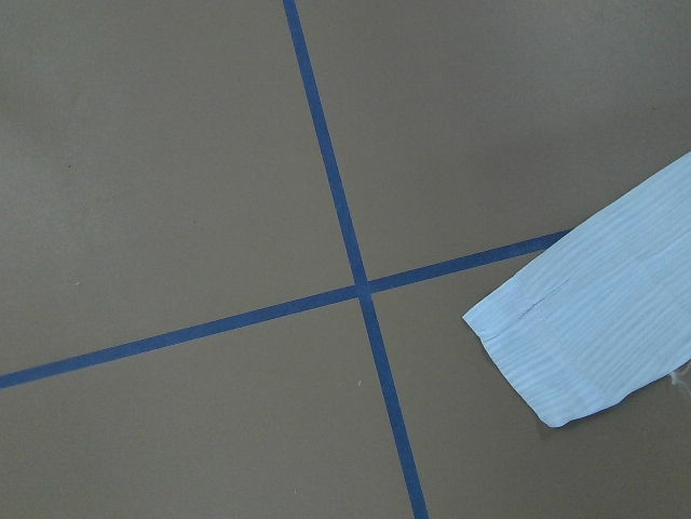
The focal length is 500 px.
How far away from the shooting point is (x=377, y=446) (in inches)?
14.37

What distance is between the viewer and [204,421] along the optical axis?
0.375 meters

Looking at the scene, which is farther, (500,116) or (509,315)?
(500,116)

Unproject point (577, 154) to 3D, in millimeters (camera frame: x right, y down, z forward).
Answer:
(179, -84, 389)

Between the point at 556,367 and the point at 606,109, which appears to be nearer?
the point at 556,367

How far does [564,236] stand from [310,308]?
0.657ft

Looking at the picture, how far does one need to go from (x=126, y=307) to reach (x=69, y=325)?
0.047 metres

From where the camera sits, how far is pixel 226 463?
1.212 feet

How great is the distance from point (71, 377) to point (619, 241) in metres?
0.428

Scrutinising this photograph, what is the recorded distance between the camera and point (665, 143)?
0.386 meters

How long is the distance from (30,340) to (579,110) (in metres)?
0.466

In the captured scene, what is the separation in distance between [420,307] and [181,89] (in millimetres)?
265

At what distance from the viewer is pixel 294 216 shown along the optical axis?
395 millimetres

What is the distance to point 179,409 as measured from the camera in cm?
37.7

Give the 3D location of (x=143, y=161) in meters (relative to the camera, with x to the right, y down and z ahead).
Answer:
(-0.165, -0.082, 0.409)

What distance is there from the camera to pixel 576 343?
0.365m

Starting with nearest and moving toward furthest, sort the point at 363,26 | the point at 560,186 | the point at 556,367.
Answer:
1. the point at 556,367
2. the point at 560,186
3. the point at 363,26

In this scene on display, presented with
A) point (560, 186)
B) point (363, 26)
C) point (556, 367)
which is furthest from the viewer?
point (363, 26)

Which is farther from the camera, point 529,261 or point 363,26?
point 363,26

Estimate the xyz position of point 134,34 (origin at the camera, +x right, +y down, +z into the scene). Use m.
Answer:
(-0.181, -0.195, 0.428)

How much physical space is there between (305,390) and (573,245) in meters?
0.228

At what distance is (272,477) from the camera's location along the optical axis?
366mm

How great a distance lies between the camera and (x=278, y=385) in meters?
0.376
